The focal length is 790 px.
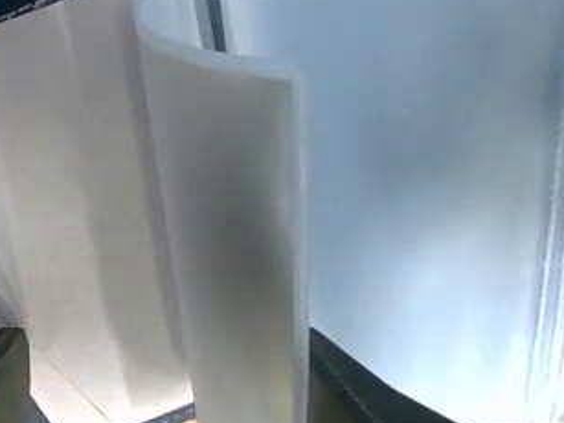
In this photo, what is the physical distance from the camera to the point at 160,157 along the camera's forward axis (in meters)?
0.14

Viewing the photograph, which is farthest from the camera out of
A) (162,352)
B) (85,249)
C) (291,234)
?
(162,352)

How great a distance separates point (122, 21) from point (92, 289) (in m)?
0.05

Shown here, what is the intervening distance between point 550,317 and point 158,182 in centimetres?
7.6

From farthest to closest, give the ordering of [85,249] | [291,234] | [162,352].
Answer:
[162,352] → [85,249] → [291,234]

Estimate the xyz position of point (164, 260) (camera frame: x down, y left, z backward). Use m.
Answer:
(0.010, 0.024, -0.159)

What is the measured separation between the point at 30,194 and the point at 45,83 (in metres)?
0.02

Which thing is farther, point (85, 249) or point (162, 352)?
point (162, 352)

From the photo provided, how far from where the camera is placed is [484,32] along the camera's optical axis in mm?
132

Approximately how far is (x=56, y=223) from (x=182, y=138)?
0.104 feet

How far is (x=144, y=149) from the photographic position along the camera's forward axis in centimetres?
14.7

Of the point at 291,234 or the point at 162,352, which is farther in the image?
the point at 162,352

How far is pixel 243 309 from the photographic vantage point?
13.7 centimetres

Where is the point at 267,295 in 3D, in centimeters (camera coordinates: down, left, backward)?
(1.4, 0.3, -13.3)

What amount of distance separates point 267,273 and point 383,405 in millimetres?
35

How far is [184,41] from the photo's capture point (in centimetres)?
14.1

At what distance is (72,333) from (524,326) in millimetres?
86

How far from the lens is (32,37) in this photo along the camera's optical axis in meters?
0.13

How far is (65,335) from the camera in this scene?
154 mm

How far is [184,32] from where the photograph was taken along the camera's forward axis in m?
0.14

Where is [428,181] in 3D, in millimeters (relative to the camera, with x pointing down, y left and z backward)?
(-5, -25, -141)

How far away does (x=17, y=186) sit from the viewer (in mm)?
137
